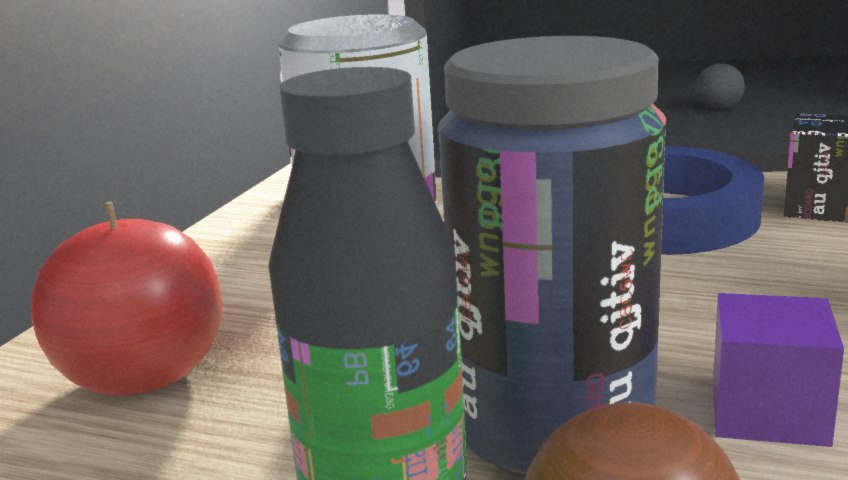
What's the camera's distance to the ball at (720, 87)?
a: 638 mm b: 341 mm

a

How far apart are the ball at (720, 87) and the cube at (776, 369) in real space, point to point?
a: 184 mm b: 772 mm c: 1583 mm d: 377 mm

d

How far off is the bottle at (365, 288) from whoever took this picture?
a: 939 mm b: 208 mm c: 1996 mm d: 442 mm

b

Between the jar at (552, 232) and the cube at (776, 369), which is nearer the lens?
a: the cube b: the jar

b

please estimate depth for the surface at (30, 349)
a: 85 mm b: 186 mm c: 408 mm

c

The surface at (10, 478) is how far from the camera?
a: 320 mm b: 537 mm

a

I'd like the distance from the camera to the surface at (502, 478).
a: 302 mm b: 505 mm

a

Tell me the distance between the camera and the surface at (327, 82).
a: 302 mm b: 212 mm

b

